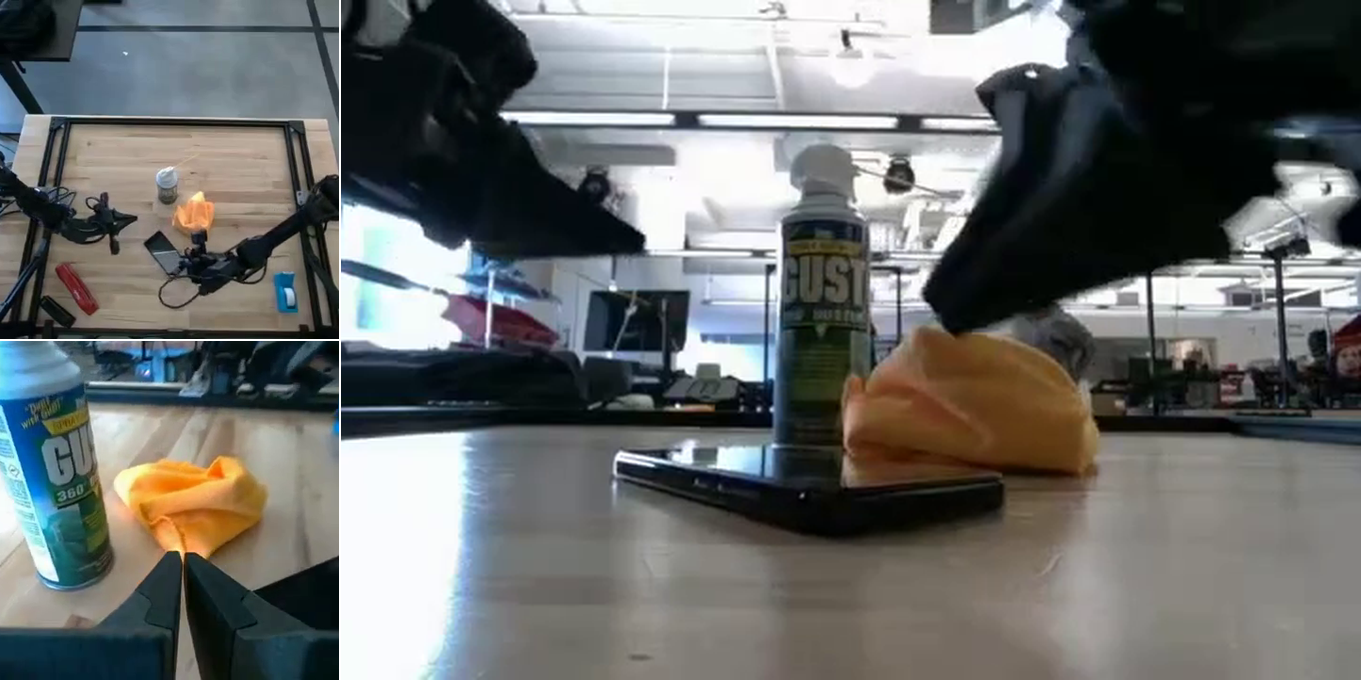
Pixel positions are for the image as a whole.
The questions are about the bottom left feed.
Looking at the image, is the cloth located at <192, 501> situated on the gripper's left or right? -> right
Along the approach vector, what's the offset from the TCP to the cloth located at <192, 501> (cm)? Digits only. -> 14.5
